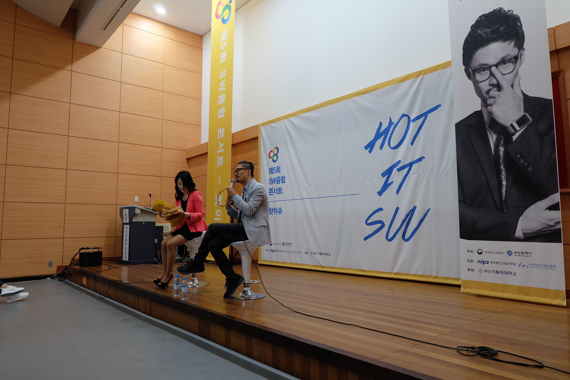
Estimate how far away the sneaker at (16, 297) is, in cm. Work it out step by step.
Opposite edges: (6, 300), (28, 293)
Real size across the view ≈ 31.3 cm
Size in the image = √((28 − 6)² + (300 − 293)²) = 23 px
Focal length ≈ 380 px
Distance = focal length × real size ÷ size in the image = 380 × 31.3 ÷ 23 = 517.1 cm
